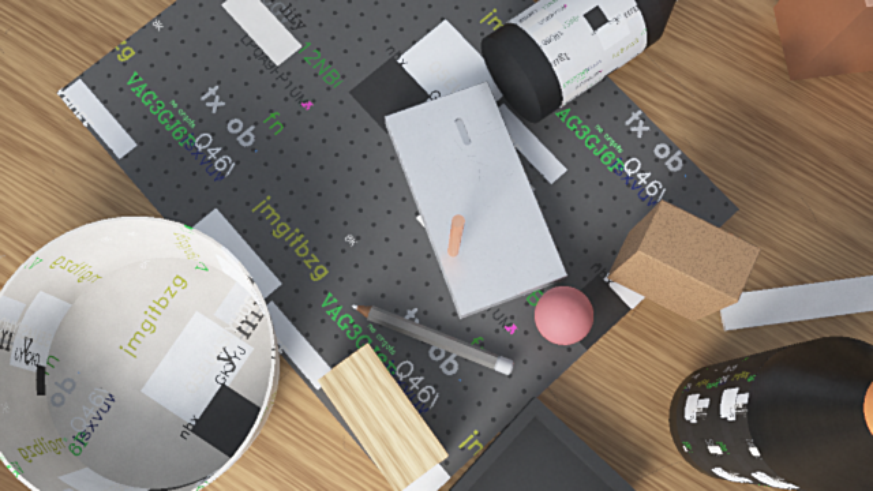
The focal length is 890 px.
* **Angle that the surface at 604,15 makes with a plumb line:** 76 degrees
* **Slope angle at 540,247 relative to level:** 0 degrees
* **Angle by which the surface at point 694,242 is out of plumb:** 90 degrees
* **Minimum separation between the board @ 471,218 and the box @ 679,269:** 24 mm
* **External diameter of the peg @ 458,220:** 6 mm
